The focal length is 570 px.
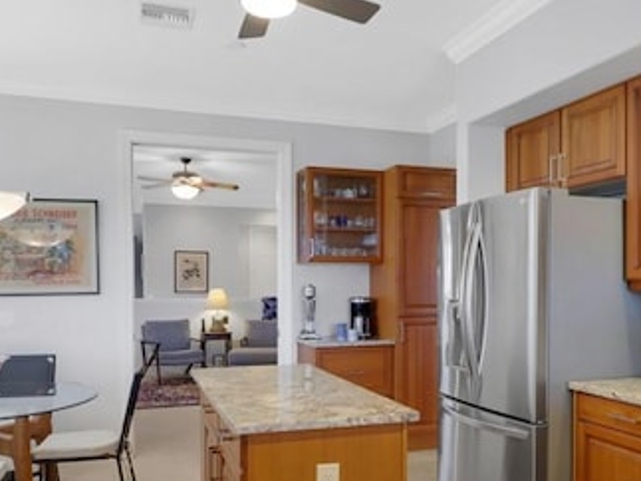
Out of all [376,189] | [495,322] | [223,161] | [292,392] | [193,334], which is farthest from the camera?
[193,334]

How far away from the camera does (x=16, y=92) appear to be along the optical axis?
166 inches

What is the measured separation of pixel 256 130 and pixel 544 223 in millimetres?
2846

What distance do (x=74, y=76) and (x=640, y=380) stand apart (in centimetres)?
399

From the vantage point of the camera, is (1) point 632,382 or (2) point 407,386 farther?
(2) point 407,386

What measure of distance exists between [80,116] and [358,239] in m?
2.38

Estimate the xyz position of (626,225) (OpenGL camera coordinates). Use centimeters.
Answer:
(142, 6, -268)

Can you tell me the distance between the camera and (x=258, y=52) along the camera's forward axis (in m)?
3.68

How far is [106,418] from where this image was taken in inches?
164

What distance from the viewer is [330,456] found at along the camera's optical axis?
185 cm

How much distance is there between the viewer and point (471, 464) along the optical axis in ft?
9.06

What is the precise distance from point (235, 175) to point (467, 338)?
5174 millimetres

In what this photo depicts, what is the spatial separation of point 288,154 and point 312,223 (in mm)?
646

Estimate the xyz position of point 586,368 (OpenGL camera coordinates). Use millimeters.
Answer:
(1199, -586, -2527)

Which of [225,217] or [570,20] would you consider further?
[225,217]

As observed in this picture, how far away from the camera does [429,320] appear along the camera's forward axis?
15.0 feet

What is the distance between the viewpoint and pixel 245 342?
8.40 meters

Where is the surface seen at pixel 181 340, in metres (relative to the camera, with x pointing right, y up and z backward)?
(-1.96, -1.43, -7.85)

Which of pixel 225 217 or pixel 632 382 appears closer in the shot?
pixel 632 382

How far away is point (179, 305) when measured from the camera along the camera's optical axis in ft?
28.1

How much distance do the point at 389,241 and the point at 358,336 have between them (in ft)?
2.72

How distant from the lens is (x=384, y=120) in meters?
5.12

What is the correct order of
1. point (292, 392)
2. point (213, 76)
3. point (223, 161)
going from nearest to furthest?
point (292, 392) → point (213, 76) → point (223, 161)
